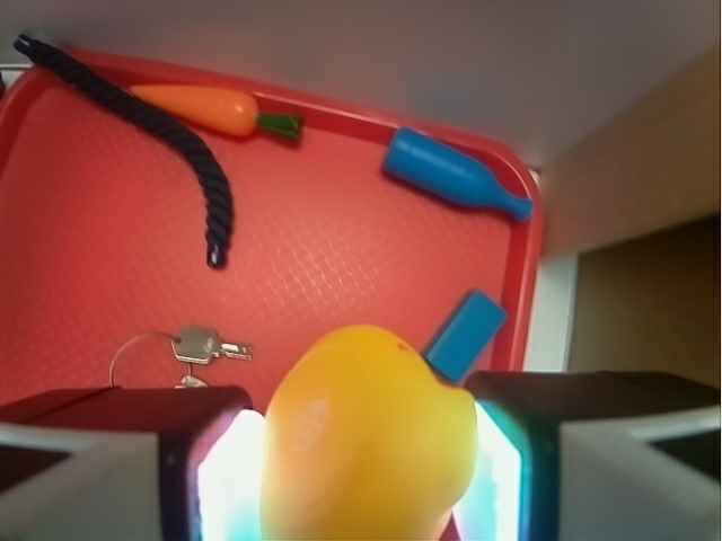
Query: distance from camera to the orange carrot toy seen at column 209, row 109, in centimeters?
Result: About 25.2 cm from the camera.
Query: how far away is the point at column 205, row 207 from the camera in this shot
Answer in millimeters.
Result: Estimated at 256 mm.
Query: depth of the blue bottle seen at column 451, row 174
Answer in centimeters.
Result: 25.7 cm.
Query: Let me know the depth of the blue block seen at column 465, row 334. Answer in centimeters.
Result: Maybe 25.6 cm.
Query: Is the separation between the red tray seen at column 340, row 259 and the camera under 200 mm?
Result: no
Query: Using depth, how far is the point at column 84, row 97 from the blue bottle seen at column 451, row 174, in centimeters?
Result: Somewhere around 27.8 cm.
